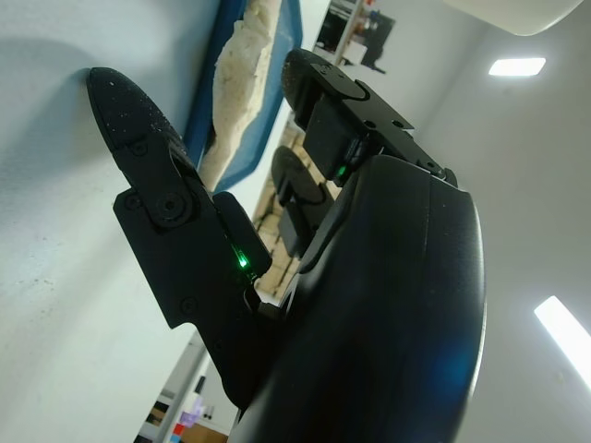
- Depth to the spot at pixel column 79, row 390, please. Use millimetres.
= 174
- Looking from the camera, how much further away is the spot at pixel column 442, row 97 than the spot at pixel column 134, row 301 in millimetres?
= 3874
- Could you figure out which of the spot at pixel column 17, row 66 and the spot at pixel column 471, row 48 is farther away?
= spot at pixel column 471, row 48
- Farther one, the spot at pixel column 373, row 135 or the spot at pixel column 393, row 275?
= spot at pixel column 373, row 135
